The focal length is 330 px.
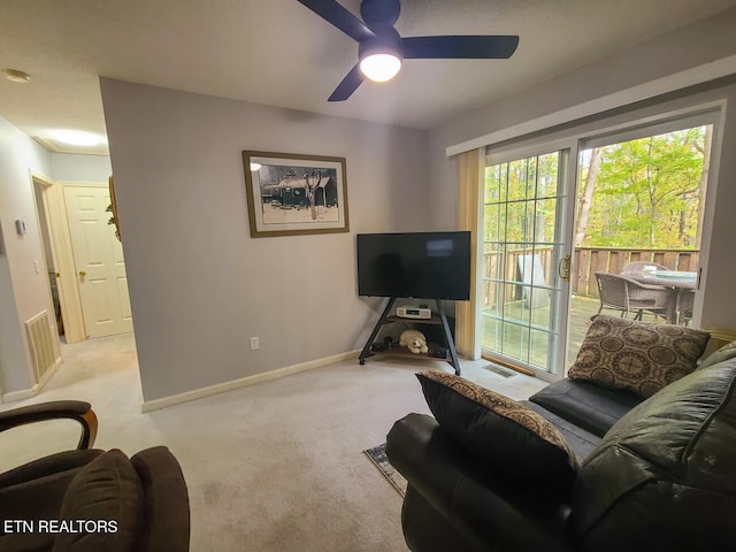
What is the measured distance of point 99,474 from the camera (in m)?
0.74

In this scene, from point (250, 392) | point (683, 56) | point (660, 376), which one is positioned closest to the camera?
point (660, 376)

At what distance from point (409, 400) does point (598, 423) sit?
1384mm

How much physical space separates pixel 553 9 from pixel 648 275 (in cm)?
330

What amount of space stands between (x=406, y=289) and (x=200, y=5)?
2472 millimetres

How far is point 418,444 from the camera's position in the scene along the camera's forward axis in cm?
106

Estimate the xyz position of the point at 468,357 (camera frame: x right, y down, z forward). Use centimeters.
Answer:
(106, 85, 344)

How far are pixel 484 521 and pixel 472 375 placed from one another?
7.87ft

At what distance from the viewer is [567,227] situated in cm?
261

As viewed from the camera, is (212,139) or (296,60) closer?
(296,60)

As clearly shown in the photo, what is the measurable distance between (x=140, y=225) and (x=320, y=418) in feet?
6.42

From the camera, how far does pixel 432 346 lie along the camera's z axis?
3.45 m

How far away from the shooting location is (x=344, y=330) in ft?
11.3

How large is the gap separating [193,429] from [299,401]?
2.49ft

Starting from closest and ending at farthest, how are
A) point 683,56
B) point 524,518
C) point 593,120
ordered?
point 524,518 < point 683,56 < point 593,120

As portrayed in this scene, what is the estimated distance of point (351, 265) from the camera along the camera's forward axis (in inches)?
134

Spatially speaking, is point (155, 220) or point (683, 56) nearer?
point (683, 56)

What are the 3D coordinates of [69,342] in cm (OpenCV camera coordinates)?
(-385, 85, 421)

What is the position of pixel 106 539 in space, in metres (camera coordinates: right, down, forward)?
(-0.46, 0.47, 0.58)

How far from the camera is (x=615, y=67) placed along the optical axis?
7.05 ft

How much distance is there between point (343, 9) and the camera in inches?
51.6

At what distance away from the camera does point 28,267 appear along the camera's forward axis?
3088 mm

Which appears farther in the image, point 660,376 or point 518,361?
point 518,361
